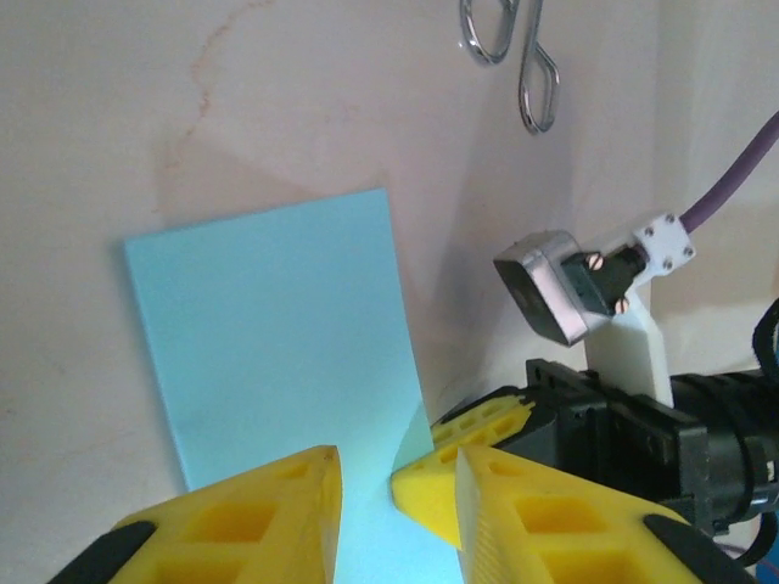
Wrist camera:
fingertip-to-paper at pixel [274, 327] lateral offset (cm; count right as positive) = -3.7
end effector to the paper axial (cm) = 5.7
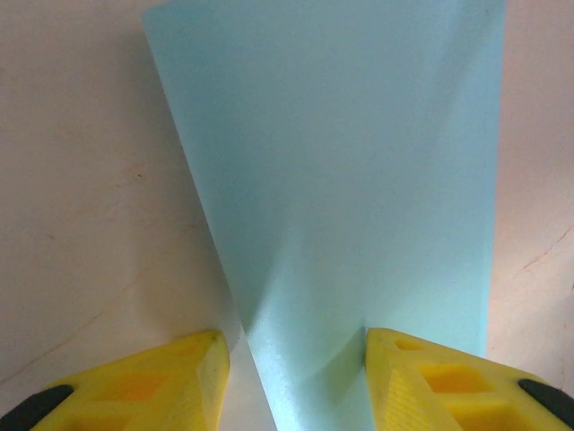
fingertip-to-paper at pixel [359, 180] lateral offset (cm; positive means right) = 1.7
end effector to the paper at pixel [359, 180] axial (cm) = 1.6
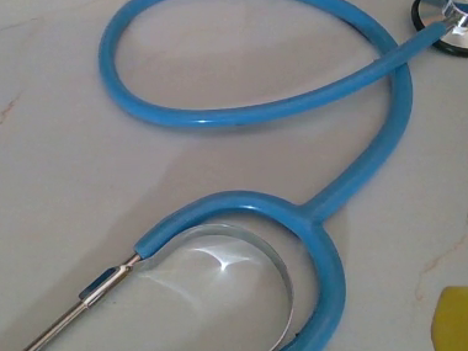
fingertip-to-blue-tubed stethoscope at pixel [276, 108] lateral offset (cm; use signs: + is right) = 3.8
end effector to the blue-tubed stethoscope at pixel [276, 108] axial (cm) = 12.2
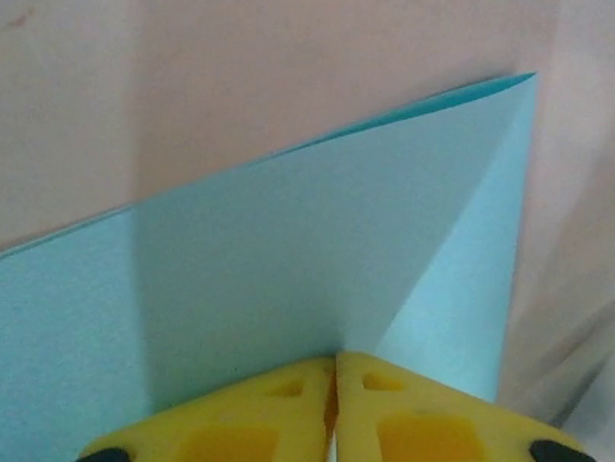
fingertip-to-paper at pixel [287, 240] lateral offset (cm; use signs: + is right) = -0.5
